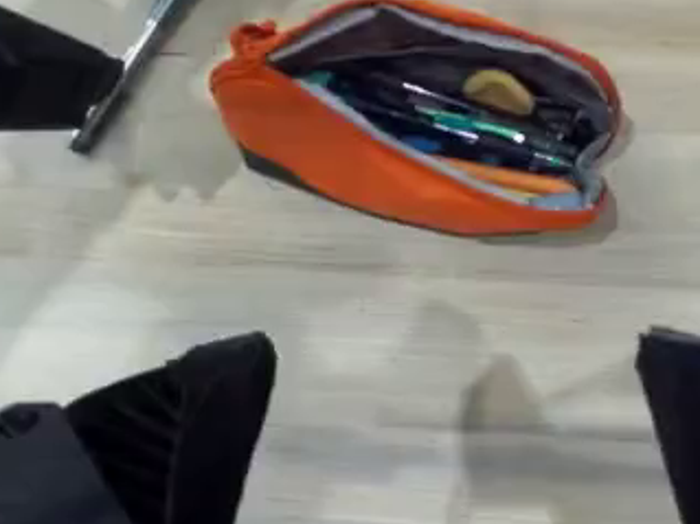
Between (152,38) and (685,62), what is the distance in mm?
331

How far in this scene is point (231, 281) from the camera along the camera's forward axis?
1.655 feet

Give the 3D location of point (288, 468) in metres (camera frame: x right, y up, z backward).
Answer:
(-0.036, -0.122, -0.477)

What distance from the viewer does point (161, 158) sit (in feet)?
1.73

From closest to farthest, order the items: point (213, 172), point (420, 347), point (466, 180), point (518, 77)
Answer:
point (466, 180) → point (518, 77) → point (420, 347) → point (213, 172)

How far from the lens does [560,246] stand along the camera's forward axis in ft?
1.50

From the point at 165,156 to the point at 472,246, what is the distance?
0.669ft

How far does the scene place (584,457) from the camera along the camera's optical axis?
0.44 m

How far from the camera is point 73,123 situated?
1.282 ft

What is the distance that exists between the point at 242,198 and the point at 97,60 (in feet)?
0.48

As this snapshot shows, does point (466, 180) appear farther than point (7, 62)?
Yes

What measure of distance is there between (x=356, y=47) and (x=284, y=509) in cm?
26.7

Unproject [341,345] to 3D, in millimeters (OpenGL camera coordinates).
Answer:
(-5, -50, -481)

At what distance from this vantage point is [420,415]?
1.520 ft

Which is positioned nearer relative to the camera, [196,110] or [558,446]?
[558,446]

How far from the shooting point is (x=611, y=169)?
1.503 ft

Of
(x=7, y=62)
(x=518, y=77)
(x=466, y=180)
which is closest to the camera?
(x=7, y=62)

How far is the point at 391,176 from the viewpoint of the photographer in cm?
42.2

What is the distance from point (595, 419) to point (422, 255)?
13.9 centimetres

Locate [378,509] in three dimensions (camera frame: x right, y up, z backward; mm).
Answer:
(17, -144, -461)

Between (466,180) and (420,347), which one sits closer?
(466,180)

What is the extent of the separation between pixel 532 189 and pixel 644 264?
0.261ft

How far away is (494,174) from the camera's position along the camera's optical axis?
1.453ft
